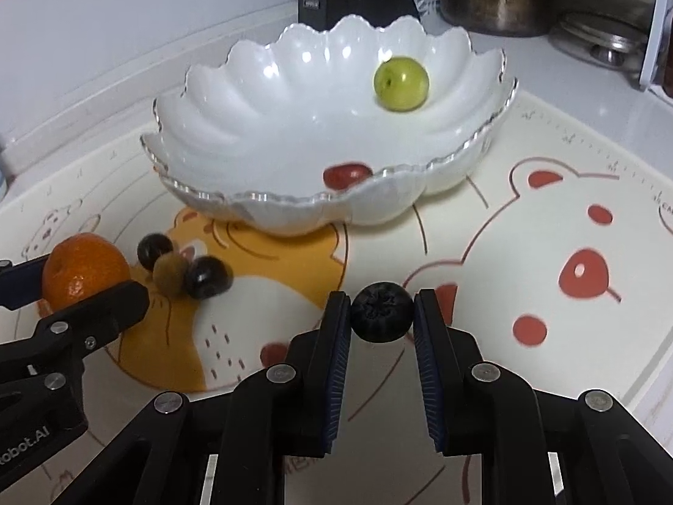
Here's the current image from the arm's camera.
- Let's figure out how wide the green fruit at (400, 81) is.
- about 4.8 cm
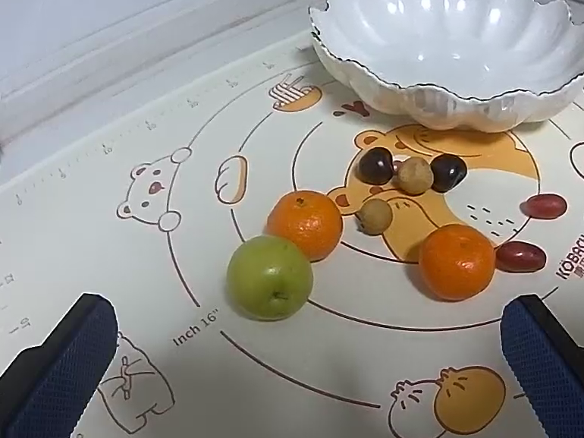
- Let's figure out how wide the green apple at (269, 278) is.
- about 4.7 cm
